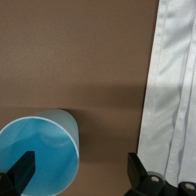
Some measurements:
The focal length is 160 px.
### From the tips of the fingers, how far is it to the cloth at x=180, y=102 in cm?
14.5

### from the fingertips, is the blue cup at x=37, y=151 under 20 cm away
yes

